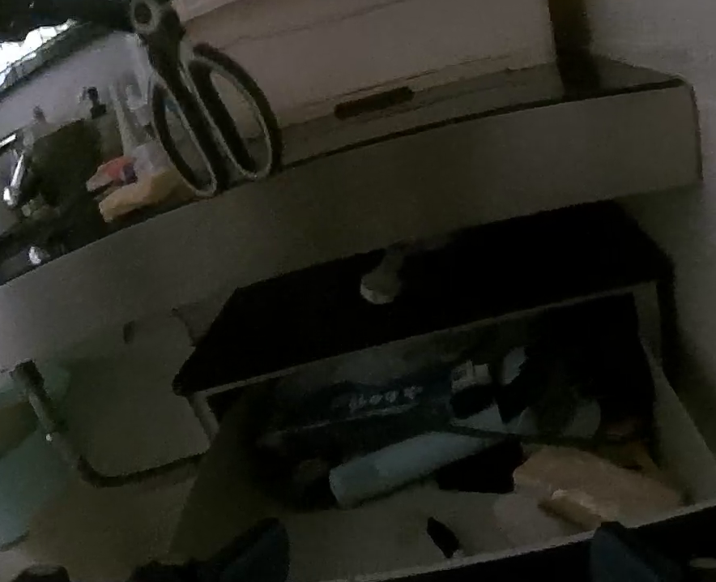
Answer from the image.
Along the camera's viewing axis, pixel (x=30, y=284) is 42.8 centimeters out.
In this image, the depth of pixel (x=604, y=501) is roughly 39.2 centimeters.
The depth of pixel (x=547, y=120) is 35.3 centimeters.
